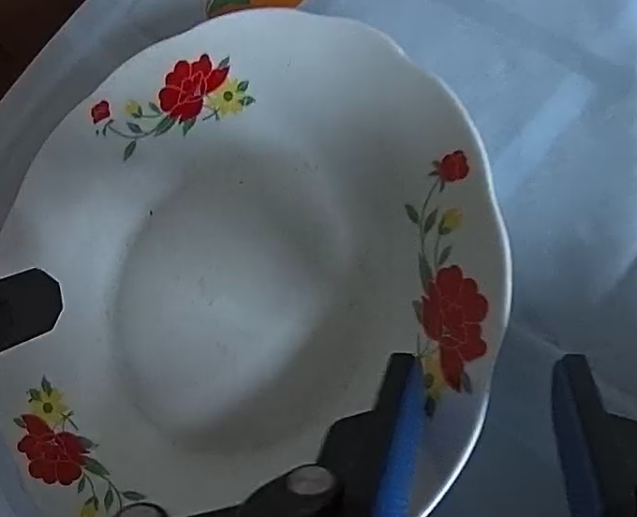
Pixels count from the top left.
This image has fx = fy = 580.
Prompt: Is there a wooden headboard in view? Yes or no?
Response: no

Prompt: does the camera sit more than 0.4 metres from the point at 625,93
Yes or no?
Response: no

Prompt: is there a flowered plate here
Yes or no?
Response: yes

